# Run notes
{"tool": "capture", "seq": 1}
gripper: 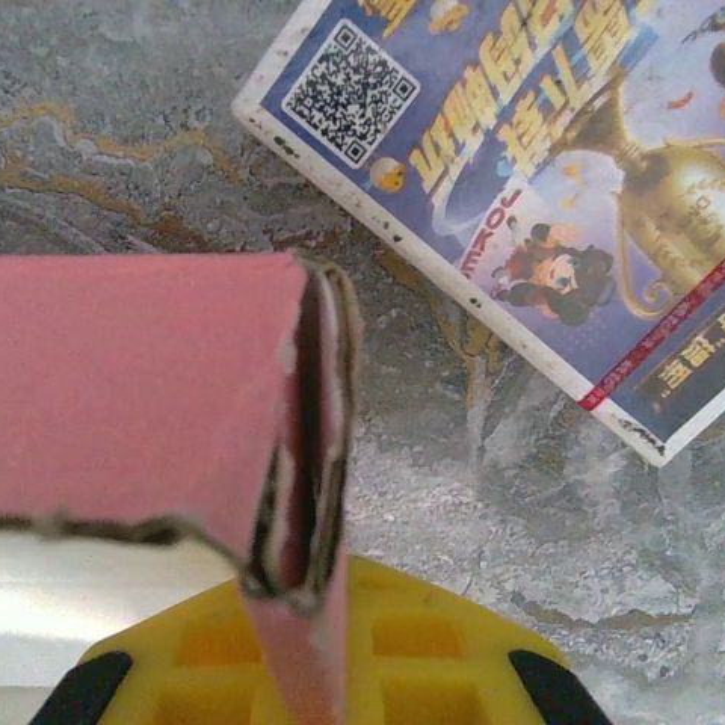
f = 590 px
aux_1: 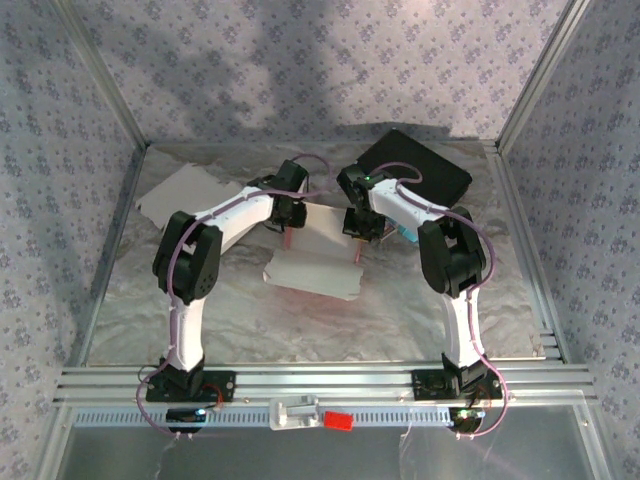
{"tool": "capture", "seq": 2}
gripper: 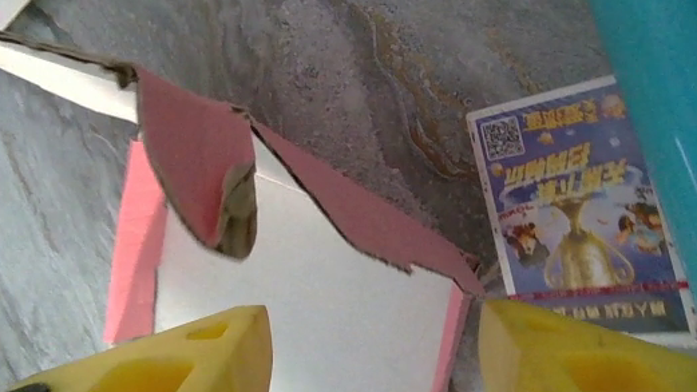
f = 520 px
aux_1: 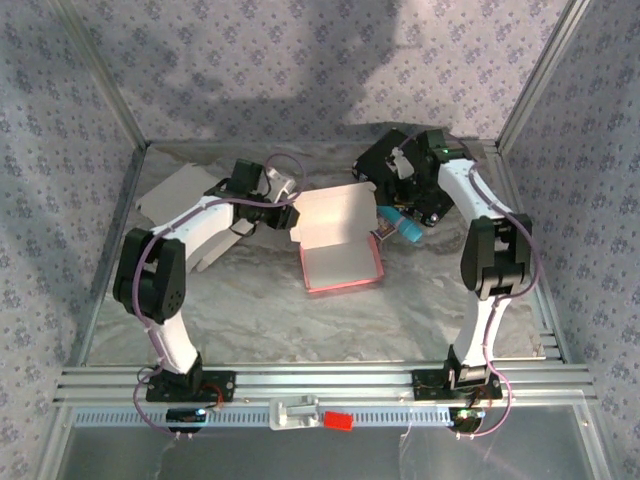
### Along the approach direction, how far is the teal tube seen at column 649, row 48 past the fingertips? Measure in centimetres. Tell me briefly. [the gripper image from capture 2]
Looks like 6.9 centimeters.

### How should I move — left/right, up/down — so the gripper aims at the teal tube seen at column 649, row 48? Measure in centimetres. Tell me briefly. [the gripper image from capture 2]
Translate 7.6 centimeters to the right and 3.1 centimeters up.

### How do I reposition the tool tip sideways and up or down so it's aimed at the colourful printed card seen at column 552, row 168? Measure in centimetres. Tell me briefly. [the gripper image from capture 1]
Translate 3.2 centimeters to the right and 6.2 centimeters up.

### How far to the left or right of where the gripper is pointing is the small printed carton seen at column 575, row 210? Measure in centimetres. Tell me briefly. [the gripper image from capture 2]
It comes to 7.0 centimeters to the right.

